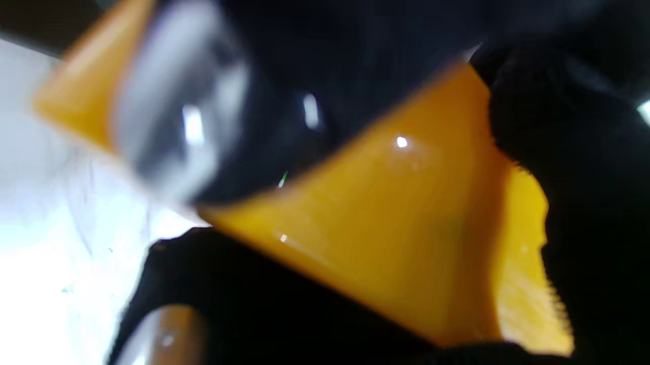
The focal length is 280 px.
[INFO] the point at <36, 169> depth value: 13.9 cm
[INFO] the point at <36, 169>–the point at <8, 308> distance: 10.2 cm
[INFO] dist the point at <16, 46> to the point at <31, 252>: 12.1 cm
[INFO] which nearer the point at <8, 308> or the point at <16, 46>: the point at <16, 46>
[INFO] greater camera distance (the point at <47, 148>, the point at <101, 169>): the point at <101, 169>
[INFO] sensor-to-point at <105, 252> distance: 21.8 cm
